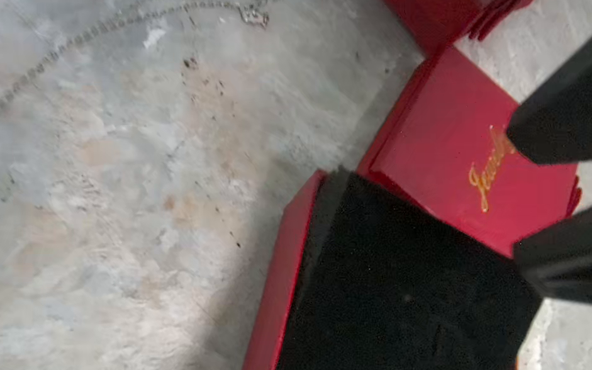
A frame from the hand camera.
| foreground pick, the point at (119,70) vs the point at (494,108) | The point at (119,70). |
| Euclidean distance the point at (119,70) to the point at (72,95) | 1.9 centimeters. |
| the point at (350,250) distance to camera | 12.5 centimeters. |
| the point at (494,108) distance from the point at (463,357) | 11.4 centimeters. |
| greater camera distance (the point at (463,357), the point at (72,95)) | The point at (72,95). |
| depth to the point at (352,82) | 20.4 centimeters. |
